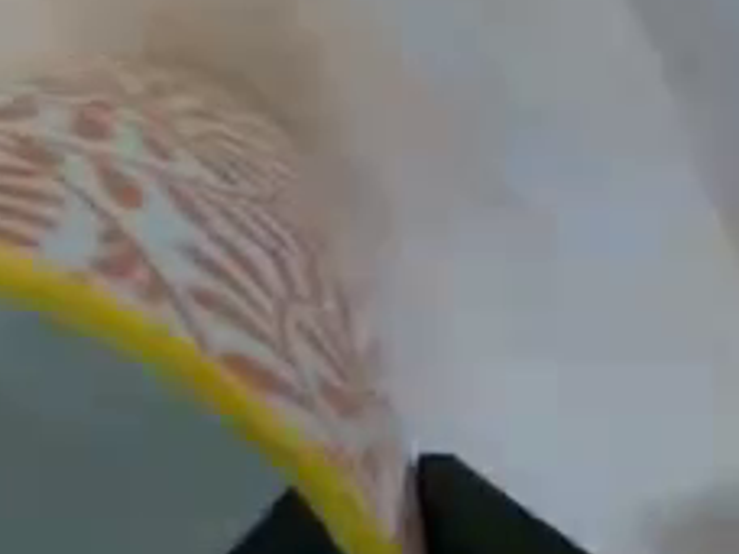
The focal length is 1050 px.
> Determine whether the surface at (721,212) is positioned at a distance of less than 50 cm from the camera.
yes
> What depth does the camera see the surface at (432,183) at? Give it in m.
0.19 m
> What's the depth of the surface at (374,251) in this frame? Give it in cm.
20 cm
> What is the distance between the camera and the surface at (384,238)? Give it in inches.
8 in
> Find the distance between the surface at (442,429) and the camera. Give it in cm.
20 cm
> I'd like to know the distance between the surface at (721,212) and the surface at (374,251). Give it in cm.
6 cm
